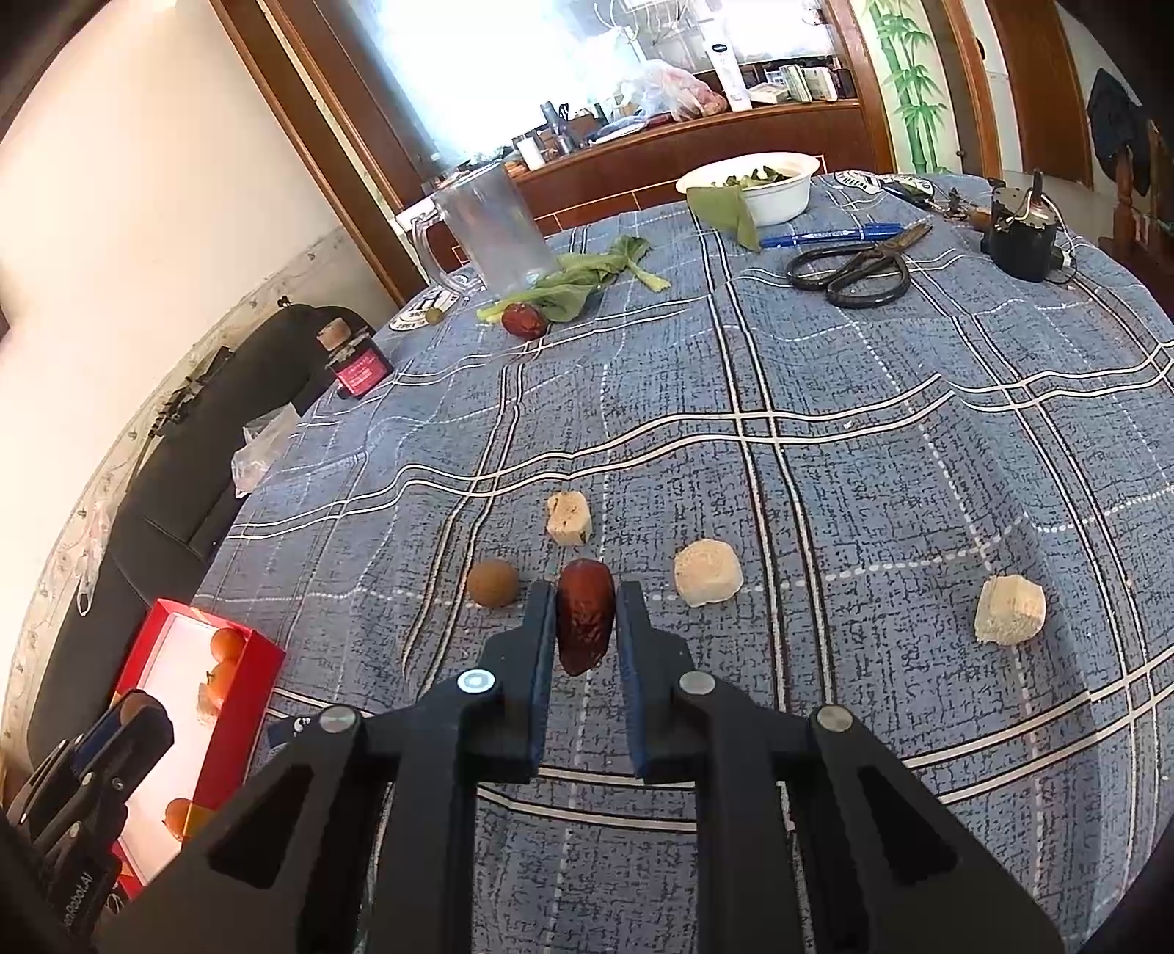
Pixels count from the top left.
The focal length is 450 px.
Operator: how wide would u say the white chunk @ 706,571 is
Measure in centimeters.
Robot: roughly 2.4 cm
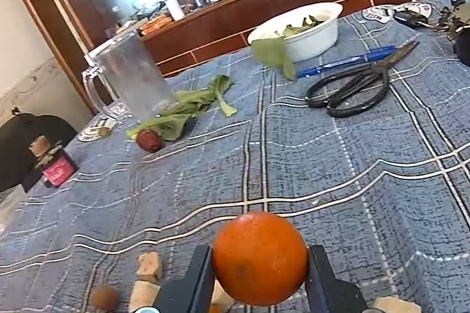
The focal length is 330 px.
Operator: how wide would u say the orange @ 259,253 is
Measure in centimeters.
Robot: roughly 3.3 cm
